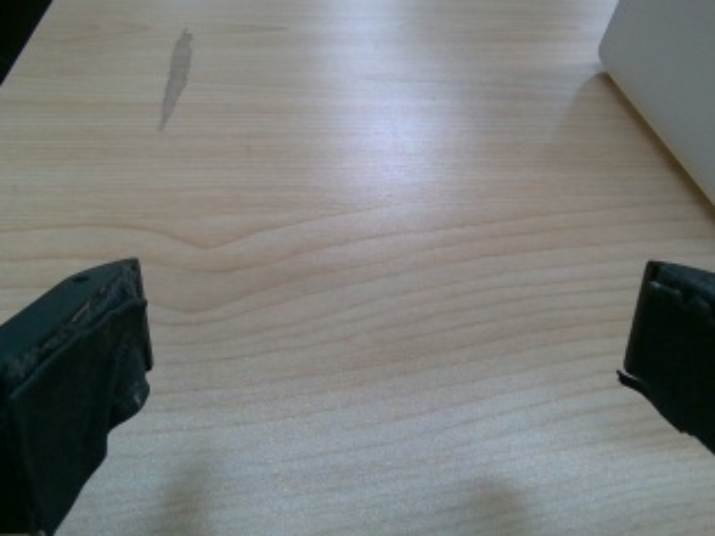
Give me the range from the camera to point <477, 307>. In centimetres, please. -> 15.0
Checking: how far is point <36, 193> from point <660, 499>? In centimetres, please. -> 20.5
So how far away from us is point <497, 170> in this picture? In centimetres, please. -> 19.8
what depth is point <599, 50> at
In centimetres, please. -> 25.7
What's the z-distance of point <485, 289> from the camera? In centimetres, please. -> 15.5
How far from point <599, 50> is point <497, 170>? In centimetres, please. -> 11.9
